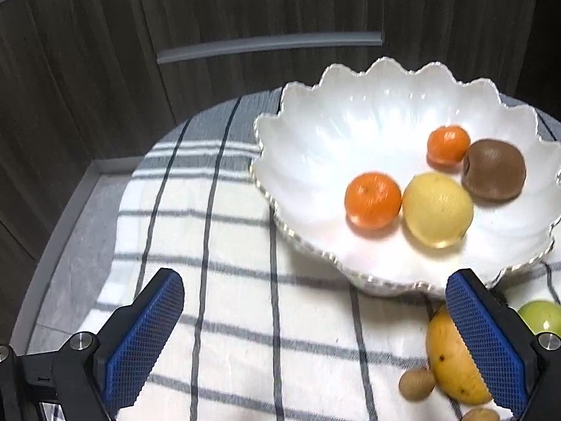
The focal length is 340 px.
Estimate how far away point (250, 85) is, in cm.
84.9
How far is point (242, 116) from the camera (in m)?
0.43
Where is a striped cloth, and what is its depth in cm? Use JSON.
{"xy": [271, 404], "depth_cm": 18.3}
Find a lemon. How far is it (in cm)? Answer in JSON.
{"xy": [438, 209], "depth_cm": 23.1}
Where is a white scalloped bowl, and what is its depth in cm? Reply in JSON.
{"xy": [347, 125], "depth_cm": 36.3}
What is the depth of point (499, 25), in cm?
72.0
